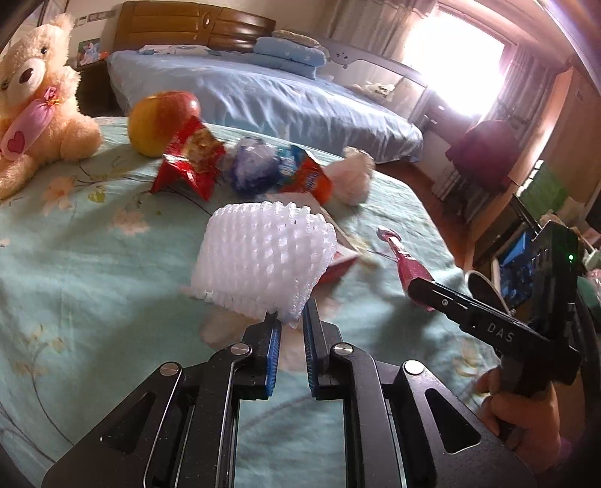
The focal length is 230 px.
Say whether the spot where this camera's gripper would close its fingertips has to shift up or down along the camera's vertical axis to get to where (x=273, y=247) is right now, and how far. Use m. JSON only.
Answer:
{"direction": "up", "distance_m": 0.035}

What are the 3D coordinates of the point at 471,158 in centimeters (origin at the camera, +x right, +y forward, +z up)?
(165.4, 150.9, 79.8)

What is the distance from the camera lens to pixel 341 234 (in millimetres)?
185

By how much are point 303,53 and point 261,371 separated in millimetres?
1813

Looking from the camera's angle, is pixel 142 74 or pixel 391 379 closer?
pixel 391 379

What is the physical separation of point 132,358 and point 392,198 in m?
0.387

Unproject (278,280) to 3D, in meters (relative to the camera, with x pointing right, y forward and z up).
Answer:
(-0.005, 0.106, -0.015)

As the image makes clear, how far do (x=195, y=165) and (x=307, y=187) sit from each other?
11.4 cm

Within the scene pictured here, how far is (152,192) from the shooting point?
19.1 centimetres

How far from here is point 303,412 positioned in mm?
114

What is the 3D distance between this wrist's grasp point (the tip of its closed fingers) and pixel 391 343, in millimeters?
101

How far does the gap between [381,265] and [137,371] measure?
0.230m

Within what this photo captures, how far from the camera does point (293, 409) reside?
0.373 feet

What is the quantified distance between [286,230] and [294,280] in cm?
2.5

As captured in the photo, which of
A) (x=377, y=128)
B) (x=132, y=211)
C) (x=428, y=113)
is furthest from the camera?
(x=428, y=113)

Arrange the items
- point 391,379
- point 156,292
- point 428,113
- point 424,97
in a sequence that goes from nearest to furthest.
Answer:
point 391,379 < point 156,292 < point 424,97 < point 428,113

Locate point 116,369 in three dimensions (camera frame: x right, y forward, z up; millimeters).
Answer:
(-101, 93, -72)

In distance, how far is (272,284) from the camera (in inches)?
4.15

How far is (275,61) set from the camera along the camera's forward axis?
1261 mm

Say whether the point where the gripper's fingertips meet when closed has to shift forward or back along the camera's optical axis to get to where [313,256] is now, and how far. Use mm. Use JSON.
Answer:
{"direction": "back", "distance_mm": 19}

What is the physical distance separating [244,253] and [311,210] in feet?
0.337

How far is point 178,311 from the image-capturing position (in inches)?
5.29

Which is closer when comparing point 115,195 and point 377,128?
point 115,195

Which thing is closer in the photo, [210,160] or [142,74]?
[210,160]

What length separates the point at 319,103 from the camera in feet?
1.838

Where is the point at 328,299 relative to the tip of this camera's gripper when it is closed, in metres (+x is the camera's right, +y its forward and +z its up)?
(0.031, 0.047, -0.007)

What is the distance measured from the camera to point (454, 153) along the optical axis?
1651mm
